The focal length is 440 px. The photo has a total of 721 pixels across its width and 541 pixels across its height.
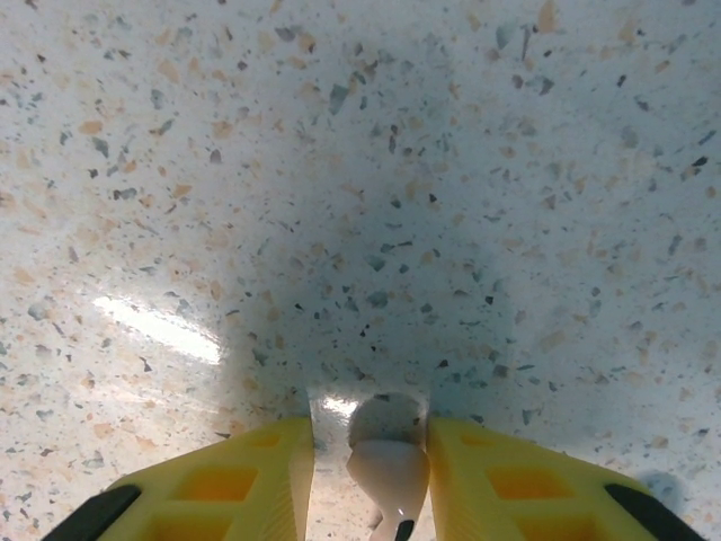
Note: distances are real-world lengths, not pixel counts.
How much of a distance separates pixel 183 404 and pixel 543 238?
77 millimetres

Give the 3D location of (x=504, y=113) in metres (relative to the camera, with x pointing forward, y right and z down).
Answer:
(0.072, 0.023, -0.027)

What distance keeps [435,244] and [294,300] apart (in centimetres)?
2.8

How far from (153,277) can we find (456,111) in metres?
0.061

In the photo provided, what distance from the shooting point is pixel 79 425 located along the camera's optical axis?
0.091 metres

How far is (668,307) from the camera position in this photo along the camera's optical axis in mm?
84

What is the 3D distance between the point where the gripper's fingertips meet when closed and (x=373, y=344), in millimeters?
23

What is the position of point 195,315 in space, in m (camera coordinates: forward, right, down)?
(0.083, -0.031, 0.008)

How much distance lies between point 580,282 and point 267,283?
2.29 inches

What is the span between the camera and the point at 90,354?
86 millimetres

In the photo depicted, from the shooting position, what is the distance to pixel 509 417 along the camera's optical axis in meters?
0.091

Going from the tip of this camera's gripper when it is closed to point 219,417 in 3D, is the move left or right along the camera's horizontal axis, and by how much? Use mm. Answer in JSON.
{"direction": "left", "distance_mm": 31}

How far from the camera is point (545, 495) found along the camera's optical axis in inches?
2.68

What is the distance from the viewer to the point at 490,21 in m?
0.068

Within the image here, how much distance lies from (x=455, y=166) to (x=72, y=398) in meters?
0.088

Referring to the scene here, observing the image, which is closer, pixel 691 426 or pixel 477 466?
pixel 477 466

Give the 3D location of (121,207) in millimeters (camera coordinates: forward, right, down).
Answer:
(76, -42, -12)

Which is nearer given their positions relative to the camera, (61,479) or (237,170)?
(237,170)

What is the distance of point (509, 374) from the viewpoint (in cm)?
8.8

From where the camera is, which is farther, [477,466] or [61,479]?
[61,479]

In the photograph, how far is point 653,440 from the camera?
94mm

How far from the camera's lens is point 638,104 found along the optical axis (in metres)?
0.072

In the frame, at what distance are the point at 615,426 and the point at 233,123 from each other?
0.096 meters

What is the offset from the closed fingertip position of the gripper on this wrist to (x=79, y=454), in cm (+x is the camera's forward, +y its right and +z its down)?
(0.0, -6.2, 0.4)
